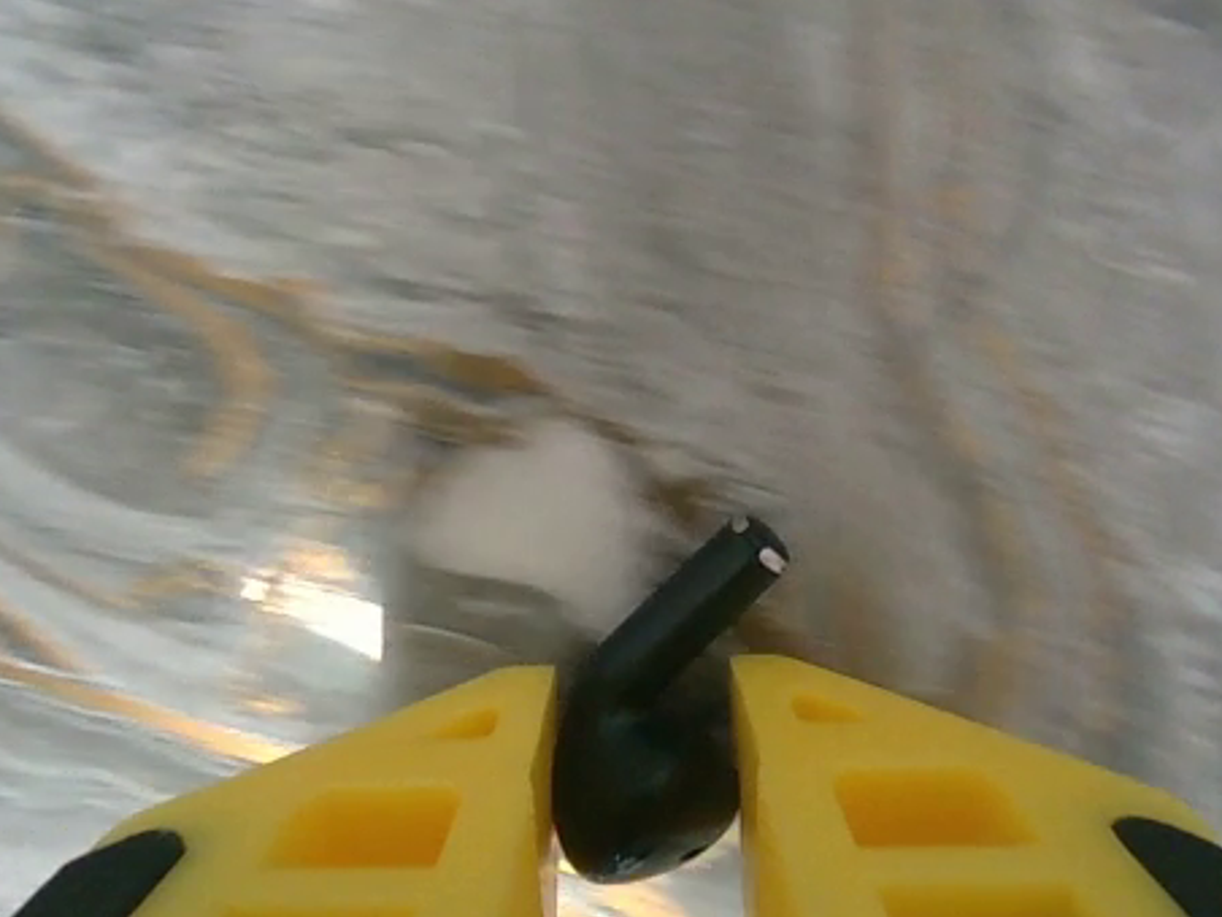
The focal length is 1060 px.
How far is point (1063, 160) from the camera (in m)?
0.08
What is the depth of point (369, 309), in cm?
8.9
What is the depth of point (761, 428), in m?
0.09
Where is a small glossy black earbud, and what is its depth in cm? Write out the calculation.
Position in the image: (644, 769)
Edges: (625, 880), (691, 557)
Apparent size = √((691 − 625)² + (880 − 557)²) = 330 px
Actual size ≈ 2.8 cm
Depth = focal length × actual size / apparent size = 1060 × 2.8 / 330 = 9.0 cm
